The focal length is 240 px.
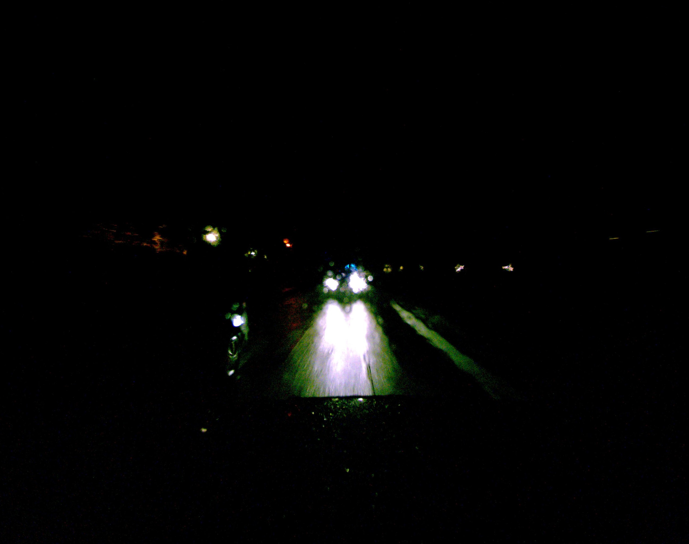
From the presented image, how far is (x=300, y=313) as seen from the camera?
1013 centimetres

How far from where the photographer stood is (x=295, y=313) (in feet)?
33.2

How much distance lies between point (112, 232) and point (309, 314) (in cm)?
1567

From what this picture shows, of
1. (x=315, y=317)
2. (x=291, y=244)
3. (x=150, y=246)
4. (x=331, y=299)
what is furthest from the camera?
(x=291, y=244)

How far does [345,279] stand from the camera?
14.1 m

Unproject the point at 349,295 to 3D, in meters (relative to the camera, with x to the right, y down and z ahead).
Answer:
(0.20, 1.21, 13.98)

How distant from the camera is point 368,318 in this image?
832 cm

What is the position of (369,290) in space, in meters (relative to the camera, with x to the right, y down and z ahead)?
(1.89, 1.26, 19.53)

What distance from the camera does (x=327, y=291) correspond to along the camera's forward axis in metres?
20.3

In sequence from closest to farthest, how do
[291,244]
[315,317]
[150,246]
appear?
[315,317]
[150,246]
[291,244]

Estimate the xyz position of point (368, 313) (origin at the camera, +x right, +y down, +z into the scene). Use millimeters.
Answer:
(879, 1503, 9308)

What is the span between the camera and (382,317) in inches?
335

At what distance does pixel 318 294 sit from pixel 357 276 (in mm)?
4022

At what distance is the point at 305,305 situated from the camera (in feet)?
40.5

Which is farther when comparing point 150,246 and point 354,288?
point 150,246

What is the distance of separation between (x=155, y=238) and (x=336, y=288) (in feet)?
57.9

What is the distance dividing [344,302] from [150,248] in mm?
18587

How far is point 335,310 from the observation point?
10480mm

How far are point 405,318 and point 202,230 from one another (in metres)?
76.7

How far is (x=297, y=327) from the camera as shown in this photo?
746 cm

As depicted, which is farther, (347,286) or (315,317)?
(347,286)

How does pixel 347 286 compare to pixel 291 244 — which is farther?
pixel 291 244

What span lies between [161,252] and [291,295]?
46.2ft
